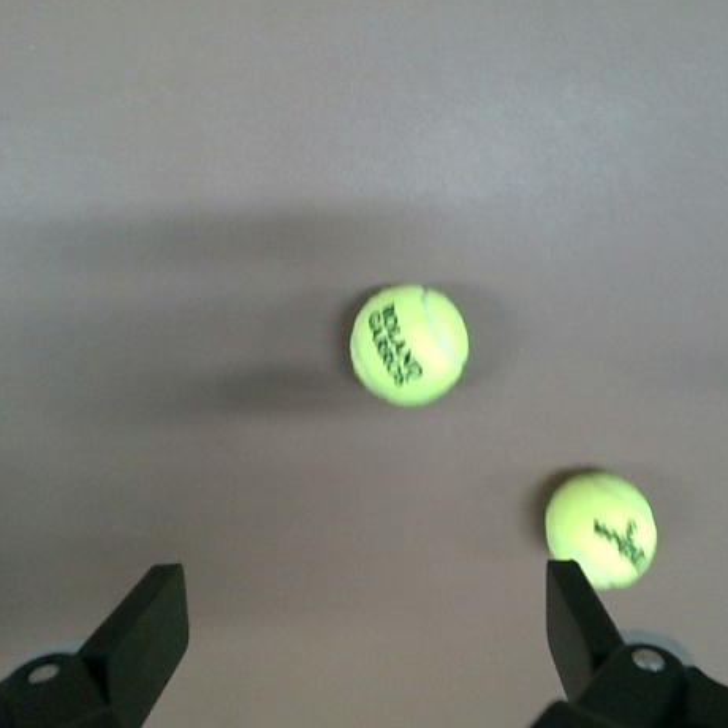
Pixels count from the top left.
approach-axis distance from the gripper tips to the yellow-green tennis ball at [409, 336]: 17 centimeters.
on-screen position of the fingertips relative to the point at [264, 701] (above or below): Above.
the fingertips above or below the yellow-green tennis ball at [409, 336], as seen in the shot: Below.
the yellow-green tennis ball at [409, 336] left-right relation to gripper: Right.
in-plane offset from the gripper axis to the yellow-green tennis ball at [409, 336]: Right by 1 centimeter and up by 5 centimeters.
